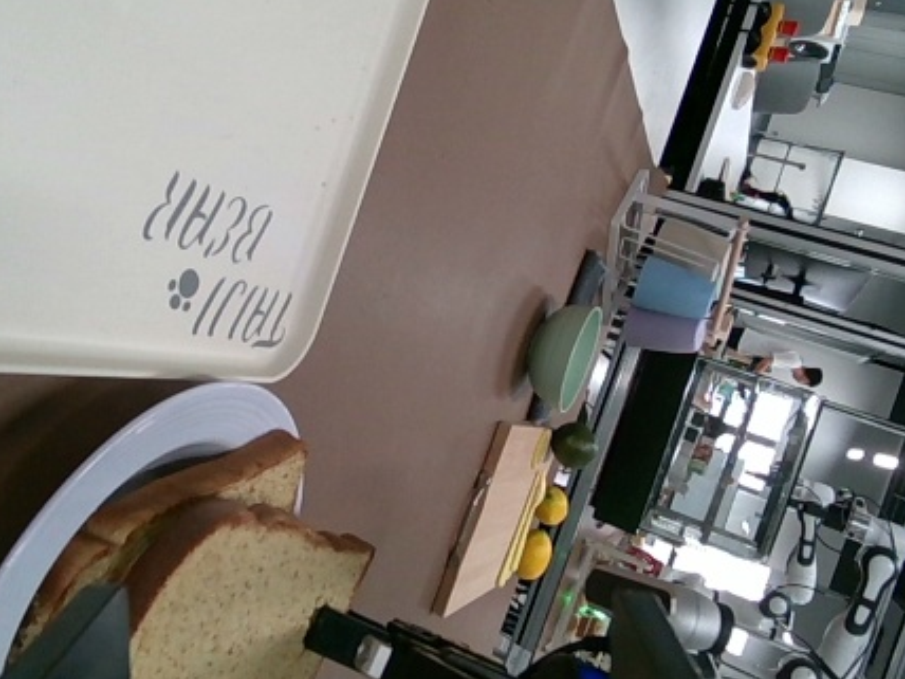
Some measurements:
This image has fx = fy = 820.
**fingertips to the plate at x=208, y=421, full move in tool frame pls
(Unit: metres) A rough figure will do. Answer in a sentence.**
The end effector reaches the plate at x=208, y=421 with its fingertips after moving 0.08 meters left, 0.00 meters up and 0.19 meters forward.

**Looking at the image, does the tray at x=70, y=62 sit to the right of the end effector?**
No

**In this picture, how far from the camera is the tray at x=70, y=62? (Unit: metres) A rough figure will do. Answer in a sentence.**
Seen from the camera, the tray at x=70, y=62 lies at a depth of 0.27 meters.

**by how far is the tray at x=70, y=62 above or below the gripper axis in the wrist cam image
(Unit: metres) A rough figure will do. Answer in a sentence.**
In the eye-in-hand camera, the up/down gap between the gripper's aim and the tray at x=70, y=62 is 0.14 meters up.

